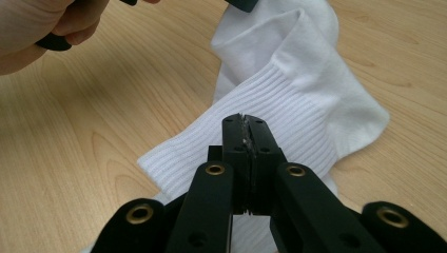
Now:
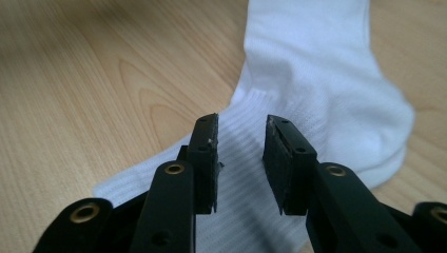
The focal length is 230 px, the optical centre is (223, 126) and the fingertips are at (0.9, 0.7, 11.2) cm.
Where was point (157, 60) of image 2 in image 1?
[125, 132]
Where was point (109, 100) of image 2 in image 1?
[80, 172]
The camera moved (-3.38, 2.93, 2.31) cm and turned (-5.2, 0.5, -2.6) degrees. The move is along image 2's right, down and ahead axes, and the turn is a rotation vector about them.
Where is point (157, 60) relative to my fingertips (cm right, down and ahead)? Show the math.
Same point in image 1: (125, 132)
Lens distortion: small
With the camera's turn undone = (125, 132) rotated by (5.2, -0.5, 2.6) degrees = (123, 107)
Shift in y = 107 - 60 = 47 px
Pixels from centre = 107 - 126 = -19 px
Depth = (focal length * move down - pixels from centre * move ahead) / shift = (230 * 2.93 - (-19) * 2.31) / 47 = (673.9 - (-43.89)) / 47 = 717.79 / 47 = 15.3 cm
Right of the camera = (x - centre x) * depth / focal length = (157 - 223) * 15.3 / 230 = -4.4 cm
Down from the camera = (y - centre y) * depth / focal length = (60 - 126) * 15.3 / 230 = -4.4 cm
Offset = (right, down, depth) - fingertips = (-4.4, -4.4, 15.3) - (0.9, 0.7, 11.2) = (-5.3, -5.1, 4.1) cm
Between the fingers? no
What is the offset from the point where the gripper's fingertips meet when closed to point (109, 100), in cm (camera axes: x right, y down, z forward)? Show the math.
Same point in image 1: (80, 172)
Lens distortion: small
With the camera's turn undone = (80, 172) rotated by (5.2, -0.5, 2.6) degrees = (78, 144)
Shift in y = 144 - 100 = 44 px
Pixels from centre = 144 - 126 = 18 px
Depth = (focal length * move down - pixels from centre * move ahead) / shift = (230 * 2.93 - 18 * 2.31) / 44 = (673.9 - 41.58) / 44 = 632.32 / 44 = 14.4 cm
Right of the camera = (x - centre x) * depth / focal length = (109 - 223) * 14.4 / 230 = -7.1 cm
Down from the camera = (y - centre y) * depth / focal length = (100 - 126) * 14.4 / 230 = -1.6 cm
Offset = (right, down, depth) - fingertips = (-7.1, -1.6, 14.4) - (0.9, 0.7, 11.2) = (-8.0, -2.3, 3.2) cm
Between the fingers? no
